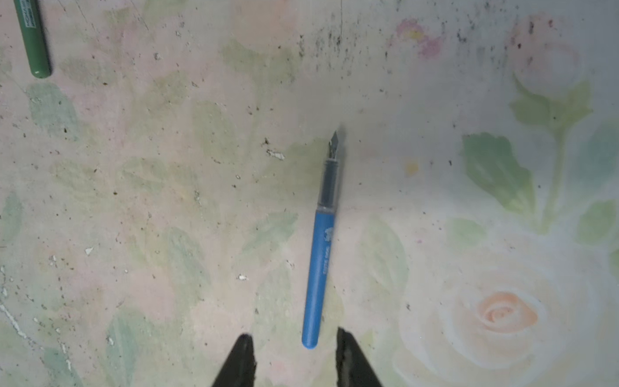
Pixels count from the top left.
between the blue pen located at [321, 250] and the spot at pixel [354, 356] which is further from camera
The blue pen located at [321, 250] lies farther out.
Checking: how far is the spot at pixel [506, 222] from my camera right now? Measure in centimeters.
The depth is 17.9 cm.
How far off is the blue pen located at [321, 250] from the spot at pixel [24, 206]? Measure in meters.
I get 0.220 m.
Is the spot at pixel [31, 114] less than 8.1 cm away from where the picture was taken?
No
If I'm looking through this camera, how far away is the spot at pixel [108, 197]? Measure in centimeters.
The depth is 20.0 cm.
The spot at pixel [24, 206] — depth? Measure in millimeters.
The camera is 206 mm from the spot at pixel [24, 206].
